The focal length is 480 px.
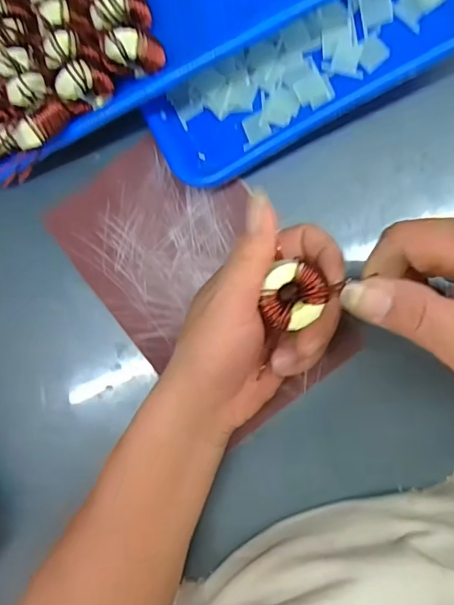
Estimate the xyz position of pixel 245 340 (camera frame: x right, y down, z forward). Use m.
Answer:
(0.010, 0.021, 0.259)

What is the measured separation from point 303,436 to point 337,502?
0.054 metres

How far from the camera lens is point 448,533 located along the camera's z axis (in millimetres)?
307

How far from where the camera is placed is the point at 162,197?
1.226 feet

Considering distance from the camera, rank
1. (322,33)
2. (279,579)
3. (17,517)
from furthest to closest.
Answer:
(17,517) → (322,33) → (279,579)

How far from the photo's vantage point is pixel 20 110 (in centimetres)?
35.3

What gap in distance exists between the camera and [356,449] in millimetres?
352

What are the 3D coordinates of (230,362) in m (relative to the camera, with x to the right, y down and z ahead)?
(0.002, 0.032, 0.259)

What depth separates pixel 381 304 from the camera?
0.215m

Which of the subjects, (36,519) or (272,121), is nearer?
(272,121)

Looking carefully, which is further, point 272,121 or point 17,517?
point 17,517

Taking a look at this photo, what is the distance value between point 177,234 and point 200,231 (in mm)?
17

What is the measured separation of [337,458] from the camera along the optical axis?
1.169 feet

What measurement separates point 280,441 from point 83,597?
0.164 meters

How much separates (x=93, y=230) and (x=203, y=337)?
0.564ft

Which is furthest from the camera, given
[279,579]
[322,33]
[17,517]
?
[17,517]

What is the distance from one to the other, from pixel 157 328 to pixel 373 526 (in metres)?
0.205

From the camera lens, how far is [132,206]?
1.236ft

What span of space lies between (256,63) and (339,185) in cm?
10.9

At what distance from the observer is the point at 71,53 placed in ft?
1.067

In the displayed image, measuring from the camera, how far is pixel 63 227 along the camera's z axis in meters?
0.377

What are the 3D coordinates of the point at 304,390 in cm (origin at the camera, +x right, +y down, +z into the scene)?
(5.7, 6.6, 35.3)

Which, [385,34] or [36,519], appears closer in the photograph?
[385,34]
